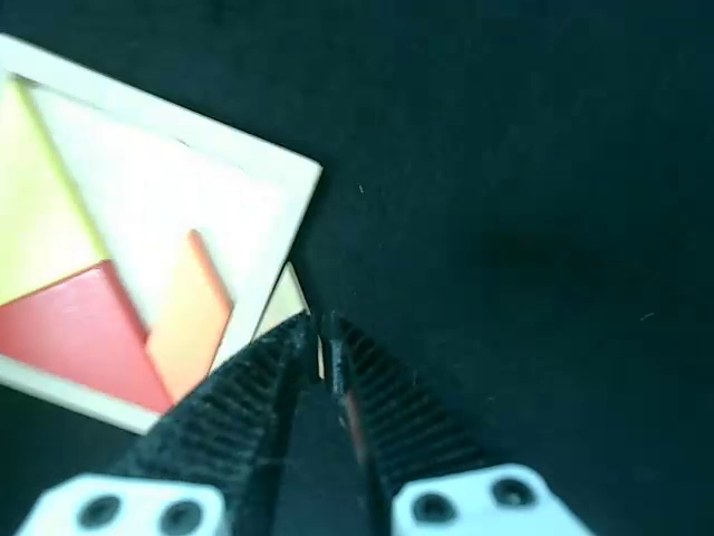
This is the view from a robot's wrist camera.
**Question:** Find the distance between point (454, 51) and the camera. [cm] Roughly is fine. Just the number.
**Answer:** 18

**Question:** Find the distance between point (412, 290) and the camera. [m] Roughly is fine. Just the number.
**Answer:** 0.20

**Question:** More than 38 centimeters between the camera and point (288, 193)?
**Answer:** No.

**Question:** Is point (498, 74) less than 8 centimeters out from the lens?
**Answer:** No.

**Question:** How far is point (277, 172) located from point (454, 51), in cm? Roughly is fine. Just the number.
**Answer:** 8

